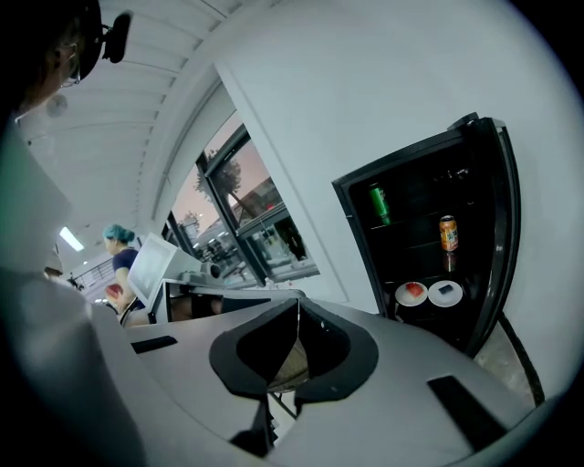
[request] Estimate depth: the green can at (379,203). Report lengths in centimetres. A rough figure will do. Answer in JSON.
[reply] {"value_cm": 40}
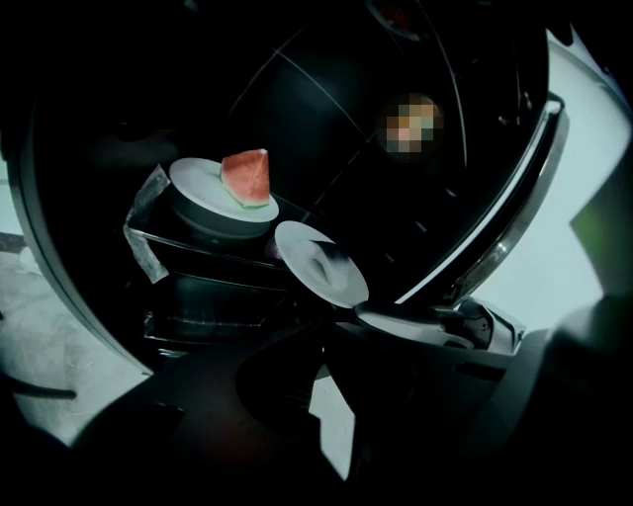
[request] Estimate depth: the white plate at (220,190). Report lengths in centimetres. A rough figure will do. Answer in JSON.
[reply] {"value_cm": 15}
